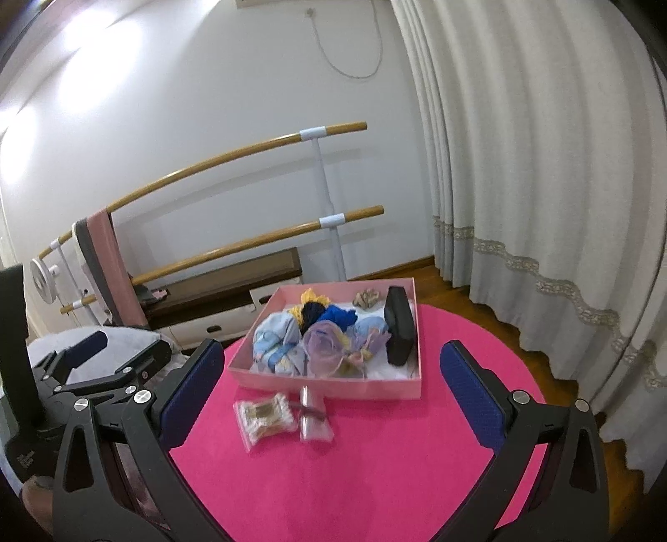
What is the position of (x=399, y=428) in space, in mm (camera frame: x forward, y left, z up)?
(284, -90, -213)

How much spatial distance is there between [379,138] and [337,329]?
5.257 feet

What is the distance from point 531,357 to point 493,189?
0.918 metres

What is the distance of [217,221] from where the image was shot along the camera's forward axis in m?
1.585

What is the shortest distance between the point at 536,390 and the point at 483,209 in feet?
3.834

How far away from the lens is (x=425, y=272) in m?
2.002

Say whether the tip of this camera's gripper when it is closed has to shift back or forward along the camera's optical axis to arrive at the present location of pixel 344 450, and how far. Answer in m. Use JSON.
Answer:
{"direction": "forward", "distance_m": 0.142}

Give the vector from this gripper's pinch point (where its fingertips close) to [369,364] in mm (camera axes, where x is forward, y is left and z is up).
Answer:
(270, -63, -121)

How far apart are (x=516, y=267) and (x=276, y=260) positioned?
1.432 meters

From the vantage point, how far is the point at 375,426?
0.296 metres

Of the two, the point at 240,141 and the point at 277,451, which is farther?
the point at 240,141

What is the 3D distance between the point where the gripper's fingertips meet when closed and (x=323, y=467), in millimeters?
248

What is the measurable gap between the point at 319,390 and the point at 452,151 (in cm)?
141.6

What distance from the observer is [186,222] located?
153.3cm

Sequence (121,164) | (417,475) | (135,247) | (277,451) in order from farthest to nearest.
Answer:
(135,247)
(121,164)
(277,451)
(417,475)

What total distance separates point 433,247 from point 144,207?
229.9cm

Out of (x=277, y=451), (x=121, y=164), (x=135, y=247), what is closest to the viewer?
(x=277, y=451)

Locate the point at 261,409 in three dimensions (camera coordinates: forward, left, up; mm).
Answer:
(324, 100, -204)

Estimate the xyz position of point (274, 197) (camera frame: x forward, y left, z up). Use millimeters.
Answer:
(1614, 371, 461)

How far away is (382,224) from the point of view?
1920 mm

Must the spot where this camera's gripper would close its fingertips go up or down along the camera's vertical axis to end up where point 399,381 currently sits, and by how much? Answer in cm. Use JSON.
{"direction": "down", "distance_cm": 11.2}

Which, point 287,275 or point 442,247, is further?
point 442,247

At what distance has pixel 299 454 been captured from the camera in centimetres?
27.4

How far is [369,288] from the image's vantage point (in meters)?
0.537

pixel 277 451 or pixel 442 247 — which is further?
pixel 442 247

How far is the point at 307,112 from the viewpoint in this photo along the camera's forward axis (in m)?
1.434

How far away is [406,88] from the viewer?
4.855ft
